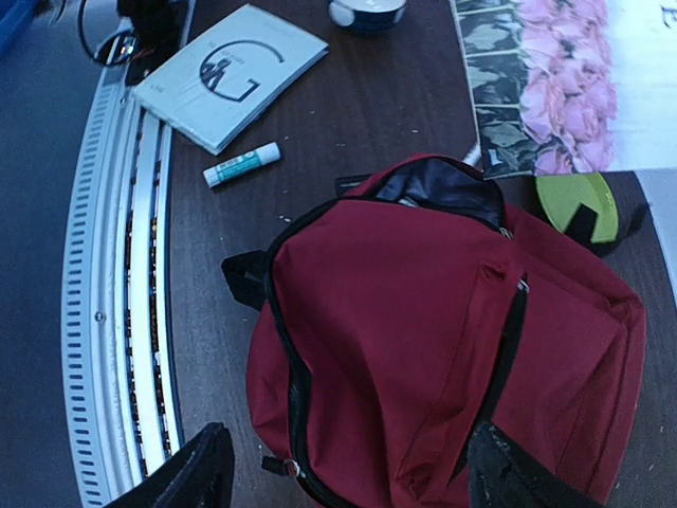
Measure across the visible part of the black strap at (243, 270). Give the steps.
True size ≈ 4.8 cm
Endpoints: (243, 253), (243, 304)
Apparent size = 304 − 253 = 51 px
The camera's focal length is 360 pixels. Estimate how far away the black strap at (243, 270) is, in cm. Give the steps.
Distance = focal length × true size / apparent size = 360 × 4.8 / 51 = 33.9 cm
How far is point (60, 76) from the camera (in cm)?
38.5
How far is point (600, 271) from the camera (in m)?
0.328
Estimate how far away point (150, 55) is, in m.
0.398
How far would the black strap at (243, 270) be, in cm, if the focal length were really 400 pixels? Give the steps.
Distance = focal length × true size / apparent size = 400 × 4.8 / 51 = 37.6 cm
